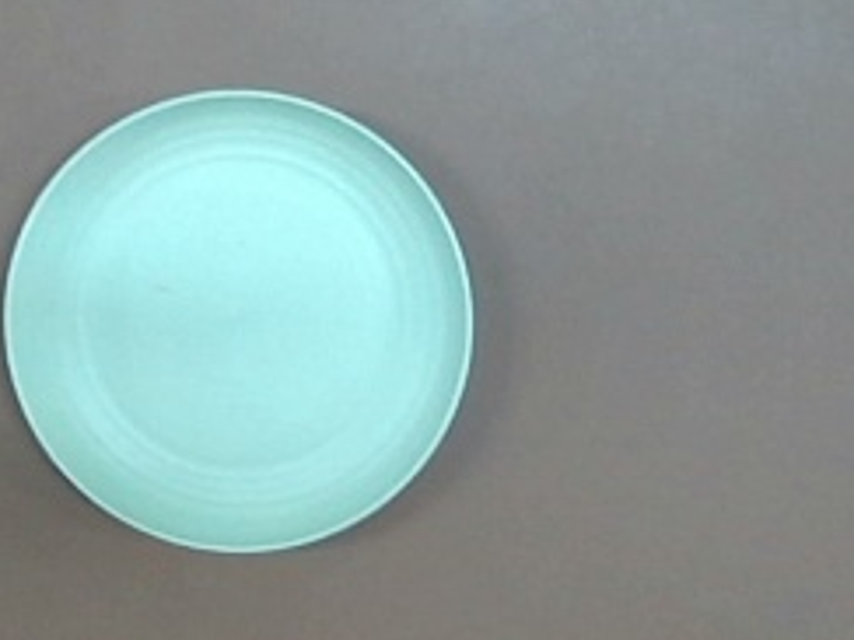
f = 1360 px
> Splitting the image down the middle, would the right piece hold less or more of the round pale green shallow plate at pixel (x=236, y=288) than the left piece? Answer in JSON.
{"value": "less"}
> Does the right side of the frame lie nearer to the round pale green shallow plate at pixel (x=236, y=288) than the left side does? Answer in JSON.
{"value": "no"}
